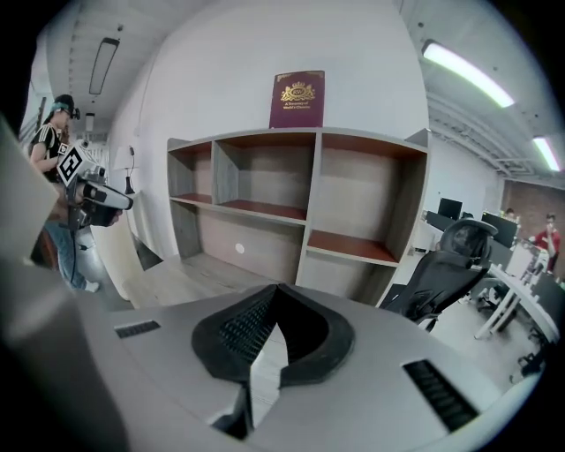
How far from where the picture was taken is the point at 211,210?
1.984ft

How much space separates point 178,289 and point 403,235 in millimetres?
790

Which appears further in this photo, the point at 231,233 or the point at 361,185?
the point at 231,233

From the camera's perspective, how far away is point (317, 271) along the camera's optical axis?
488 mm

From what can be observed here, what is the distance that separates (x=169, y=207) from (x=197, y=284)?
2.035ft

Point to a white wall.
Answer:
(203,80)

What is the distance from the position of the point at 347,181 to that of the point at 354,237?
0.181 metres

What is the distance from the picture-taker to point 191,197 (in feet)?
1.688

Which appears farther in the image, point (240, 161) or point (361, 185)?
point (240, 161)

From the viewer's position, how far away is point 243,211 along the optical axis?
0.380 meters

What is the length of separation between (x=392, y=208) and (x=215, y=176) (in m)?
0.566

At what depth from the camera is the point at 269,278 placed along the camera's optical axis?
1.907 feet

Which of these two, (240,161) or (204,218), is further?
(204,218)

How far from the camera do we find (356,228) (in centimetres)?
39.4

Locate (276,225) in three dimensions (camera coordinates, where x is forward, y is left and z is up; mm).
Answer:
(499, 9, -13)

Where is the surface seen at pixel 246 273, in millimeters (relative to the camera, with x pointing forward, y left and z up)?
(599, 154, -243)

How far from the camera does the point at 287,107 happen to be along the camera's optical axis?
31.6 cm

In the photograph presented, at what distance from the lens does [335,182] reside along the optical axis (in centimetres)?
37.9
